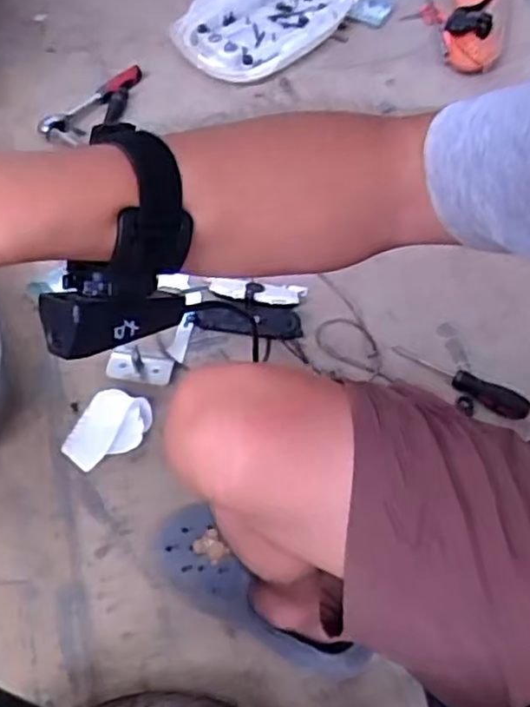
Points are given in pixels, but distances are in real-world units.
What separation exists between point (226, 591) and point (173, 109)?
94.8 cm

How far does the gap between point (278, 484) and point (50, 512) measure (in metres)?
0.543

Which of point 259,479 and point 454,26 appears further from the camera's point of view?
point 454,26

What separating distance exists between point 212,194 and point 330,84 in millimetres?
1215

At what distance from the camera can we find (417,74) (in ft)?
4.667

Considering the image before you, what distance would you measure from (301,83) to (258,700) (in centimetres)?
115.4

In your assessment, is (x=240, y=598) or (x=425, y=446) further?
(x=240, y=598)

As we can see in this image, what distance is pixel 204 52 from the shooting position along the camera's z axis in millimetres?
1483

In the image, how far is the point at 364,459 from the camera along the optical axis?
42.4cm

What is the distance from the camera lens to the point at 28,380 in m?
0.930

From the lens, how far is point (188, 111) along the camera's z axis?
134.3 cm

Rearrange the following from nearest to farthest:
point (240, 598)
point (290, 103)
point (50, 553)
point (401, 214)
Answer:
point (401, 214) → point (240, 598) → point (50, 553) → point (290, 103)

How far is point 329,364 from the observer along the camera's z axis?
39.09 inches

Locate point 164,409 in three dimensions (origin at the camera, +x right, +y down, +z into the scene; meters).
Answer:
(-0.135, 0.075, 0.927)

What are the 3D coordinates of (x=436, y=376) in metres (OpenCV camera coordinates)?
(0.244, 0.033, 0.993)

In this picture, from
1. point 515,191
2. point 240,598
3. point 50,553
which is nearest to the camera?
point 515,191

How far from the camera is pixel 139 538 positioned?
0.848 metres

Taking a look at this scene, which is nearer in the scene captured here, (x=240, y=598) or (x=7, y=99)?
(x=240, y=598)

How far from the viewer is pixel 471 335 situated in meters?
1.030

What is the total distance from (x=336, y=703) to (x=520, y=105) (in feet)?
2.123

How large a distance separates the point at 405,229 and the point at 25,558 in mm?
661

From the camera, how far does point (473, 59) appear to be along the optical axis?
4.639ft

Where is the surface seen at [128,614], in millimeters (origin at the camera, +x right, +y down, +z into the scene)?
(-157, 301, 792)
